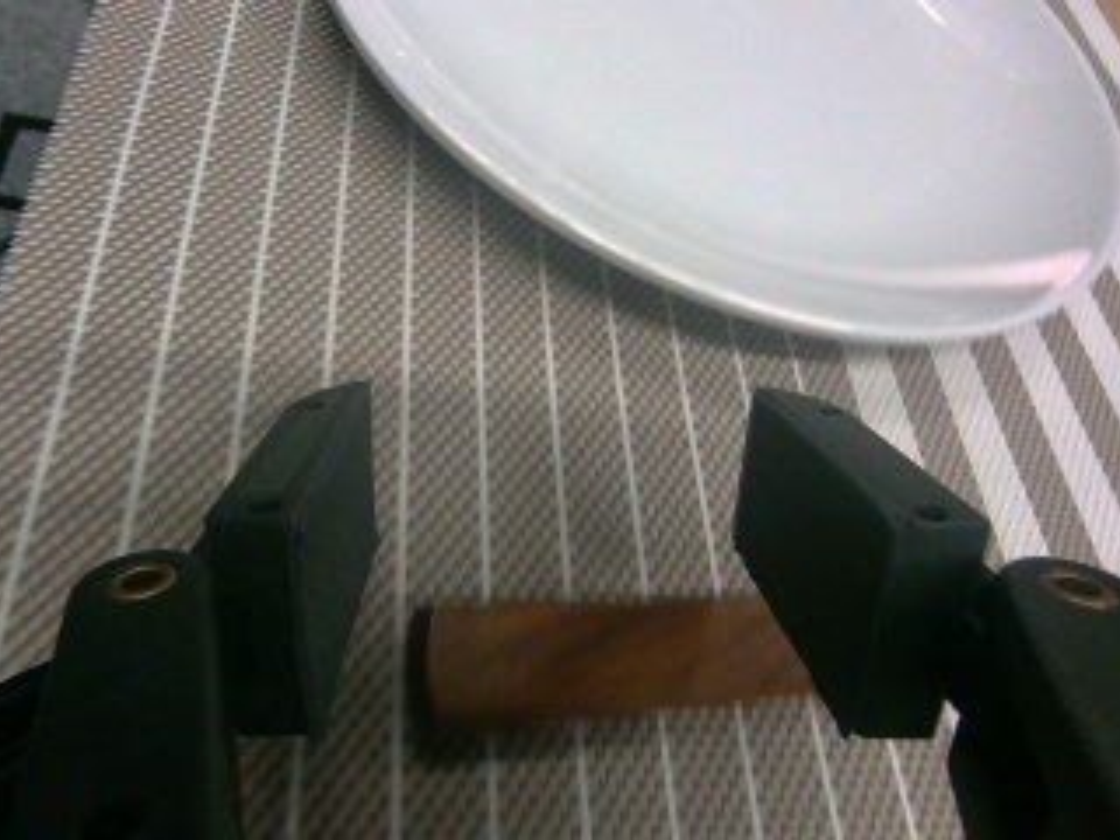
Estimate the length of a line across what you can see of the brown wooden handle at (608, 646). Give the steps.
Physical size: about 1.4 cm
Endpoints: (606, 604), (612, 716)
Size in pixels = sqrt((612 - 606)^2 + (716 - 604)^2) = 112 px
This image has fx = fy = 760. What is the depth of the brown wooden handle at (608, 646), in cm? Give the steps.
Depth = focal length * physical size / size in pixels = 760 * 1.4 / 112 = 9.5 cm
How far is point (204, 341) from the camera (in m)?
0.12
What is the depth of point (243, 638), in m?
0.07
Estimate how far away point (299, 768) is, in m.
0.10
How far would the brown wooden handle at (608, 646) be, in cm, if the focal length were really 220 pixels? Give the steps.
Depth = focal length * physical size / size in pixels = 220 * 1.4 / 112 = 2.8 cm
